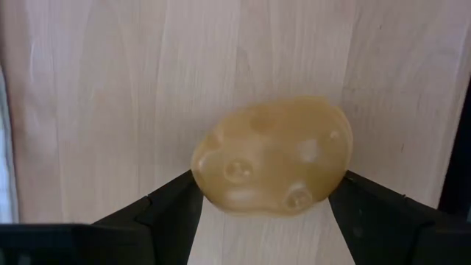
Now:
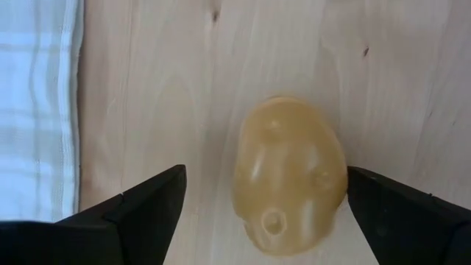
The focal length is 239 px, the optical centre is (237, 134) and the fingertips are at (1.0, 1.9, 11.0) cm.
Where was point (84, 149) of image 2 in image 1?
[11, 91]
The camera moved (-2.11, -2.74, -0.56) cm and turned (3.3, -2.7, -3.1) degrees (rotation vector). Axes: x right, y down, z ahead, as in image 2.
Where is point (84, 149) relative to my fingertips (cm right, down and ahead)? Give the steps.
Match in image 1: (11, 91)
Lens distortion: small
Without the rotation = (11, 91) rotated by (-3.3, 2.7, 3.1) degrees = (36, 95)
Disparity in y = 95 - 149 = -54 px
Pixels from centre = 95 - 134 = -39 px
Depth = (focal length × move down - pixels from centre × move ahead) / disparity = (239 × (-2.74) - (-39) × (-0.56)) / (-54) = (-654.86 - 21.84) / (-54) = -676.7 / (-54) = 12.5 cm
Right of the camera = (x - centre x) × depth / focal length = (84 - 237) × 12.5 / 239 = -8.0 cm
Down from the camera = (y - centre y) × depth / focal length = (149 - 134) × 12.5 / 239 = 0.8 cm
From the fingertips = (right, down, depth) - fingertips = (-8.0, 0.8, 12.5) - (1.0, 1.9, 11.0) = (-9.0, -1.1, 1.5) cm
Is that point where the fingertips would close? no
